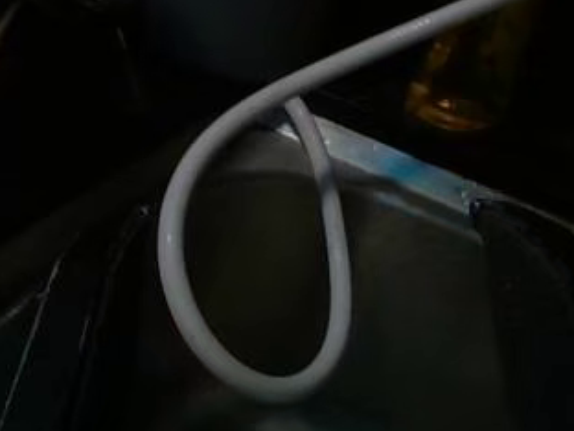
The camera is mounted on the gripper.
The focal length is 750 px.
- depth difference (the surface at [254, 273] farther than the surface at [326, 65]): 5.7 cm
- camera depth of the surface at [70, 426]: 6.9 cm
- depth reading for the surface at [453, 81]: 41.8 cm
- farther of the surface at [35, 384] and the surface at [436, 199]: the surface at [436, 199]
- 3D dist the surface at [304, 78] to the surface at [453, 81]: 11.0 cm
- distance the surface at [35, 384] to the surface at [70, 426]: 0.5 cm
